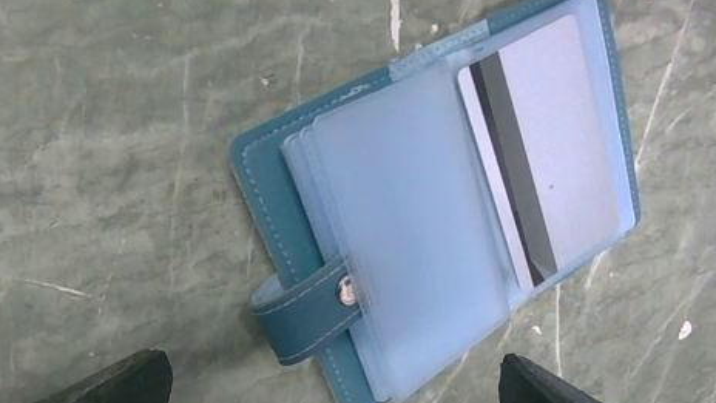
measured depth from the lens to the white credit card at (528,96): 0.207 metres
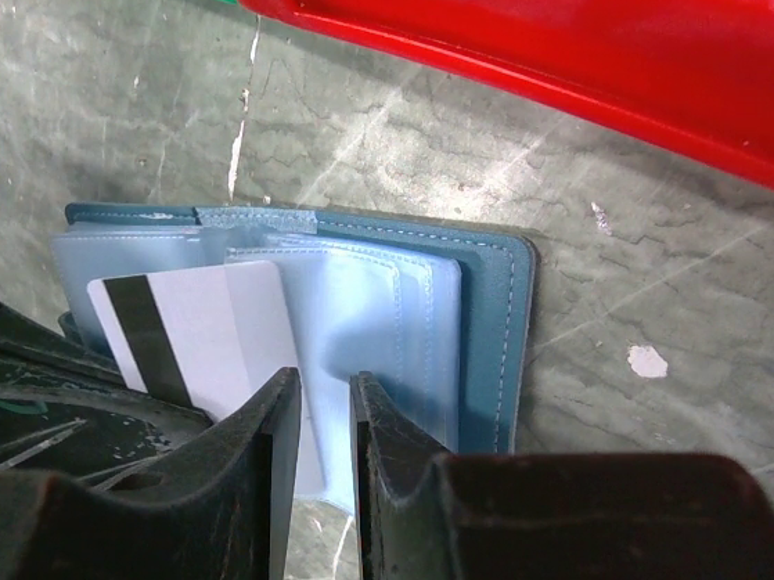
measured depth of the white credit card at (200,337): 0.158 metres
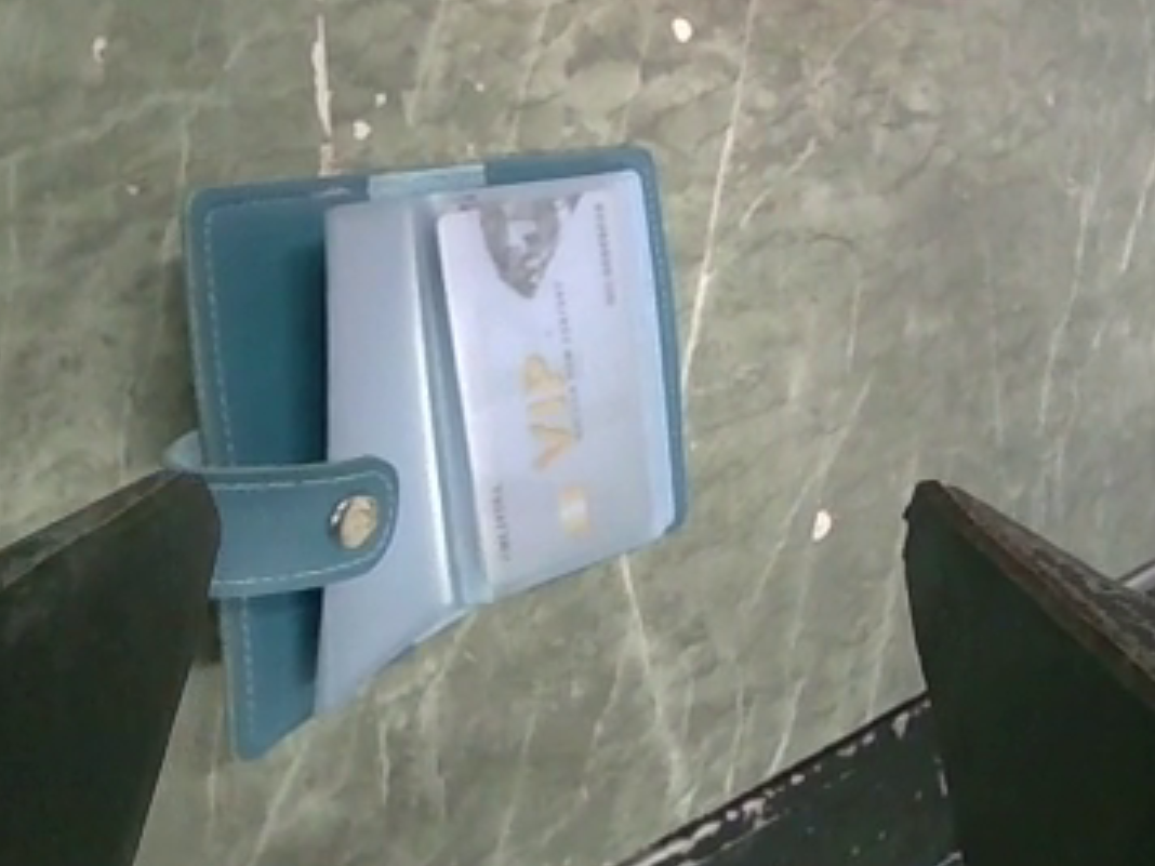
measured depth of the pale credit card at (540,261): 0.298 metres
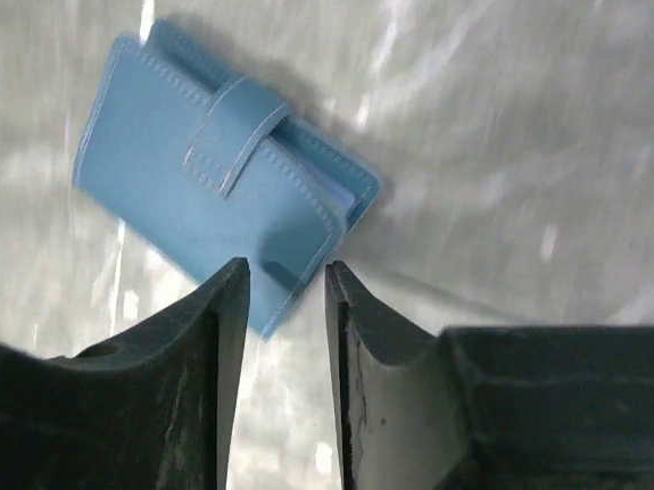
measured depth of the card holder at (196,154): 0.149 metres
